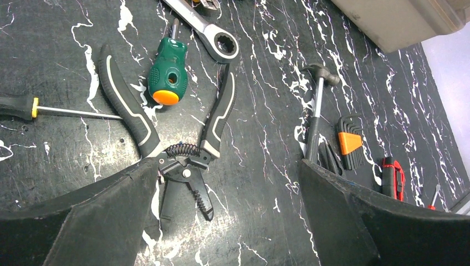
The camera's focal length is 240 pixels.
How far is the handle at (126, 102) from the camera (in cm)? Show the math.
Physical span ≈ 9.2 cm
Endpoints: (100, 55), (155, 156)
Span in pixels = √((155 − 100)² + (156 − 55)²) = 115 px
Depth = focal length × physical span ÷ span in pixels = 240 × 9.2 ÷ 115 = 19.2 cm
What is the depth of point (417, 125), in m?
0.493
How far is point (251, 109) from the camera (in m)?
0.277
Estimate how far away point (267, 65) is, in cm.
30.7
